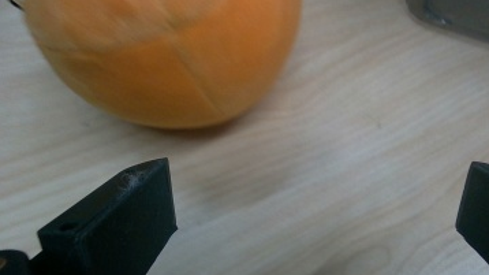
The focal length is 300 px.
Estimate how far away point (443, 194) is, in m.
0.155
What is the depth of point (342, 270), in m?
0.137
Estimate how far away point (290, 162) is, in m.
0.163
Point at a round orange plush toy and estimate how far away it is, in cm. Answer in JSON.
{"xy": [172, 60], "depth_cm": 10.3}
